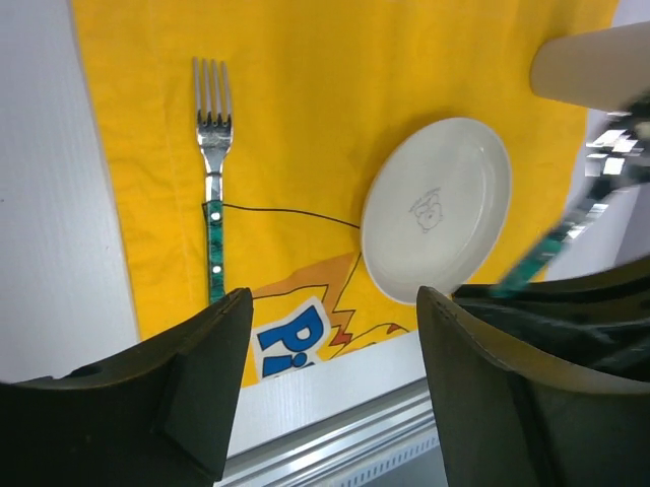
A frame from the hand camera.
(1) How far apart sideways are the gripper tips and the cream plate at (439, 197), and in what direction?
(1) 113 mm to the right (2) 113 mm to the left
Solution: 1
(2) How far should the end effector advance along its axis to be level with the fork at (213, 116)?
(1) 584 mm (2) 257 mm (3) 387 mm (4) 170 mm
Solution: 4
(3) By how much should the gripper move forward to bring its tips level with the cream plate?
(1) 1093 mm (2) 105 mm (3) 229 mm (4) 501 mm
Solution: 3
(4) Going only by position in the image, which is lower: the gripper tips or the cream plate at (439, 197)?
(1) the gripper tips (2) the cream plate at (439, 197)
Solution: 1
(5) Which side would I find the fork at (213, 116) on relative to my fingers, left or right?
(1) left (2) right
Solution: 1
